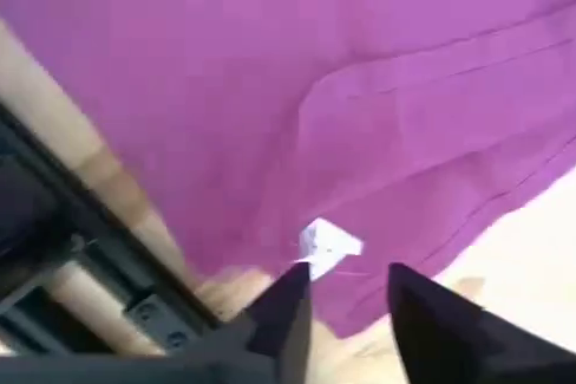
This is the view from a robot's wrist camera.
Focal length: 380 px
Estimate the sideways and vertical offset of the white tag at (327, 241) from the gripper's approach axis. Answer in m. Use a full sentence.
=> The alignment correction needed for the white tag at (327, 241) in the end effector's frame is 0.007 meters left and 0.026 meters down.
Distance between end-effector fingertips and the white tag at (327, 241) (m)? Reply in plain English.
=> Straight-line range from the fingertips to the white tag at (327, 241): 0.093 meters.
